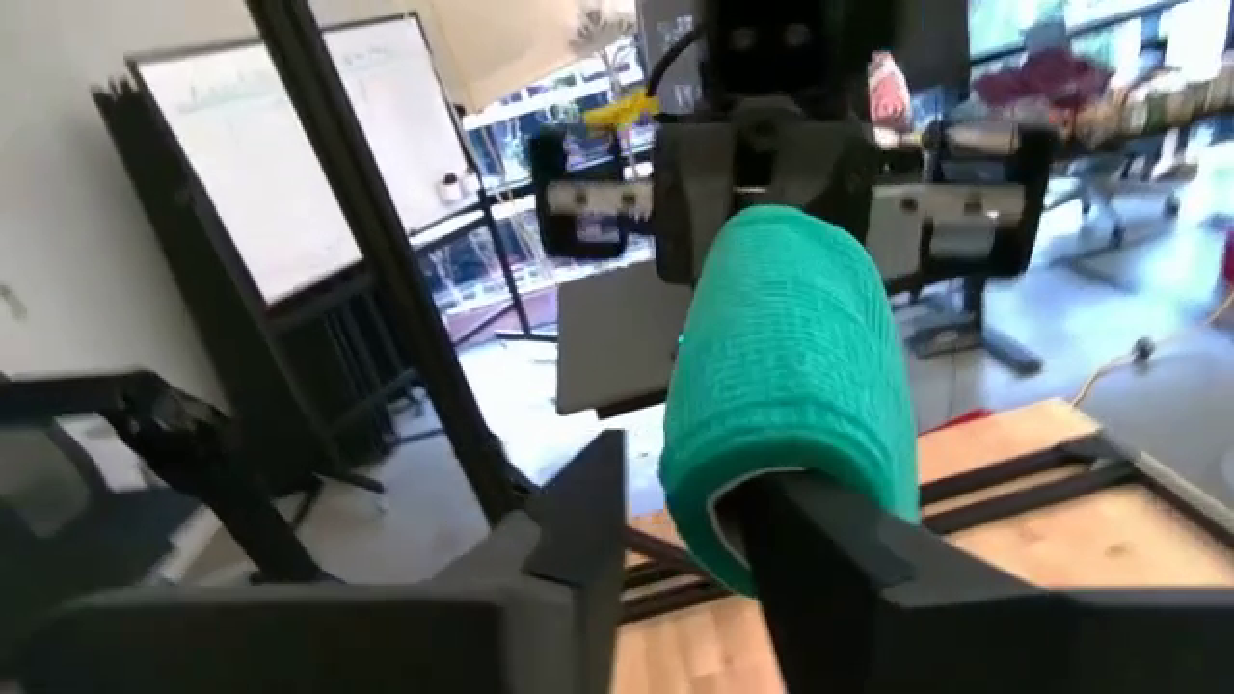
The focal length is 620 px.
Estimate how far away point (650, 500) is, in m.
2.154
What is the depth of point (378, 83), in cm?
275.1
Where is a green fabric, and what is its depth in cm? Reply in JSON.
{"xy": [791, 398], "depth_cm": 8.5}
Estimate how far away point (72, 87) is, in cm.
238.7
